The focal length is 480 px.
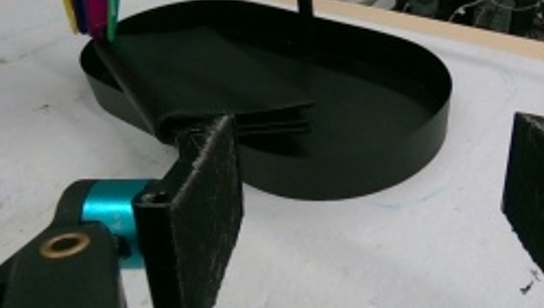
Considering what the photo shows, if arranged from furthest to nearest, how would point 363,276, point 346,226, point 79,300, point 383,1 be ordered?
point 383,1 > point 346,226 > point 363,276 > point 79,300

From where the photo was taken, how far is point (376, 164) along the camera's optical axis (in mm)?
245

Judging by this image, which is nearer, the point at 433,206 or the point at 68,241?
the point at 68,241

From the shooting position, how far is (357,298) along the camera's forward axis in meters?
0.206

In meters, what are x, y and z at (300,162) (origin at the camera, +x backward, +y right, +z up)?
(-0.246, 0.015, -0.005)

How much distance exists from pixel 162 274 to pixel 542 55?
38.3cm

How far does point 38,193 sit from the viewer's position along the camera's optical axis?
30.3 cm

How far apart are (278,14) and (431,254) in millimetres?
263

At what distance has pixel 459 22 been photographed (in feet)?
5.165

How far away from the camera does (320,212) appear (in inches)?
9.90

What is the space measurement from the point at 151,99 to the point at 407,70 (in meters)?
0.179

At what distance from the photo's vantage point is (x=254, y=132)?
0.268 meters

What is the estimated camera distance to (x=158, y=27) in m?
0.448

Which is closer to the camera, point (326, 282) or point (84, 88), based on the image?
point (326, 282)

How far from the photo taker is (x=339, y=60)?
0.381 m

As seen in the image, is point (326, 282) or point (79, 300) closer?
point (79, 300)

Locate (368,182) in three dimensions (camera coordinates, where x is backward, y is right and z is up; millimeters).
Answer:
(-251, 52, -15)

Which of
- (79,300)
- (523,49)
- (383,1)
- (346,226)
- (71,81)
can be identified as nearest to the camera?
(79,300)

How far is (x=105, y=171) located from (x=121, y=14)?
287 mm

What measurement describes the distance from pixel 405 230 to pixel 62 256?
0.620 feet

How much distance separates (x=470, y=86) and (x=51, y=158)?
290 millimetres

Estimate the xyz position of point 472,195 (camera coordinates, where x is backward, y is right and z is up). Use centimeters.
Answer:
(-24.4, 10.8, -2.2)

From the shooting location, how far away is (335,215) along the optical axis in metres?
0.249
